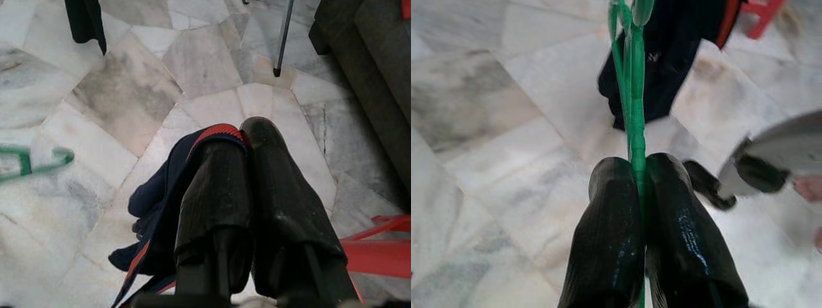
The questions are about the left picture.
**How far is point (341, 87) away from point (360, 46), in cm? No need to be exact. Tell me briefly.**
The distance separating point (341, 87) and point (360, 46) is roughly 21 cm.

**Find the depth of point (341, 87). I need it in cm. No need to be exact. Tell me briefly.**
The photo places point (341, 87) at a depth of 108 cm.

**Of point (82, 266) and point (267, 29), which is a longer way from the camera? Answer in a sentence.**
Comparing point (267, 29) and point (82, 266), the more distant object is point (267, 29).

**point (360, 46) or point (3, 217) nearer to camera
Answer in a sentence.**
Of point (360, 46) and point (3, 217), the one in front from the camera's view is point (3, 217).

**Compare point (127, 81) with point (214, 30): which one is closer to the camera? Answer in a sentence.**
Of point (214, 30) and point (127, 81), the one nearer the lens is point (127, 81).

